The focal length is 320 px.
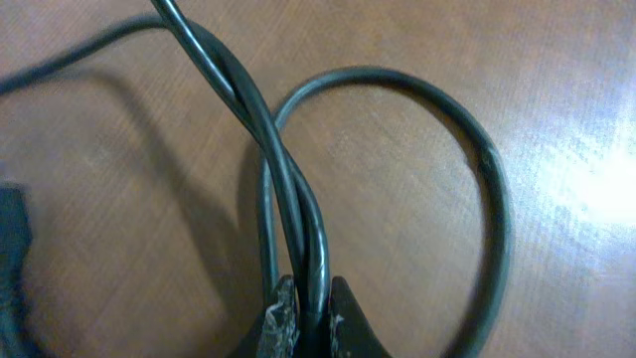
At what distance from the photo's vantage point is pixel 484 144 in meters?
0.126

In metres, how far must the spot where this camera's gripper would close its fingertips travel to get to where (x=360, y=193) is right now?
0.043

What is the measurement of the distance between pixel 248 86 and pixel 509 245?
0.103 metres

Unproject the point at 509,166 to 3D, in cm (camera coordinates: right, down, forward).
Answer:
(7.4, -0.5, 12.4)

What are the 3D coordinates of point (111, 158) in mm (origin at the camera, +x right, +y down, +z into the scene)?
(-86, -9, 133)

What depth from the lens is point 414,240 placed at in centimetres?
11.6

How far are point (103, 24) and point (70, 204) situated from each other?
0.309 ft

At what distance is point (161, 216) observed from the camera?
0.123 metres

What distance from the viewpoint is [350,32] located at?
152 millimetres

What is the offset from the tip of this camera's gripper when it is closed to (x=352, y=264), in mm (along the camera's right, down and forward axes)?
(13, -4, 19)

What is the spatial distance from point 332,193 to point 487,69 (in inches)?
3.52

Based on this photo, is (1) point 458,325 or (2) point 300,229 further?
(1) point 458,325

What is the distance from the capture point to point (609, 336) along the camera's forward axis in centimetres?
10.3

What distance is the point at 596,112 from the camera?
131 millimetres

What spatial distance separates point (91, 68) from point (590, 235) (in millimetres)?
219

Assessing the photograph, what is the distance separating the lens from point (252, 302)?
0.363ft

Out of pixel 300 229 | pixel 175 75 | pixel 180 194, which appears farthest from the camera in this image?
pixel 175 75

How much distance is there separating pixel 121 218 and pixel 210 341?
0.058 metres

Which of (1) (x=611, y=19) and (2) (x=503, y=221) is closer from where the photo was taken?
(2) (x=503, y=221)

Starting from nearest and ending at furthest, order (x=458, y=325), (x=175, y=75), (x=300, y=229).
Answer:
(x=300, y=229) < (x=458, y=325) < (x=175, y=75)

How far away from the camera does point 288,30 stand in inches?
6.05

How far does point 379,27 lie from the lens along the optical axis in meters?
0.152

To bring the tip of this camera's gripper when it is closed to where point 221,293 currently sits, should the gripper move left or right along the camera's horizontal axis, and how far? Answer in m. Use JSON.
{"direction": "left", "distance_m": 0.033}

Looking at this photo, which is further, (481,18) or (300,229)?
(481,18)

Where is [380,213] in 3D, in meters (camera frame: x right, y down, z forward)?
(0.023, 0.012, 0.120)

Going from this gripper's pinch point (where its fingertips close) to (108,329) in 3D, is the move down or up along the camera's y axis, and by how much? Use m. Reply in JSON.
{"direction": "down", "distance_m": 0.018}

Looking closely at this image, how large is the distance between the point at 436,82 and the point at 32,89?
18.3cm
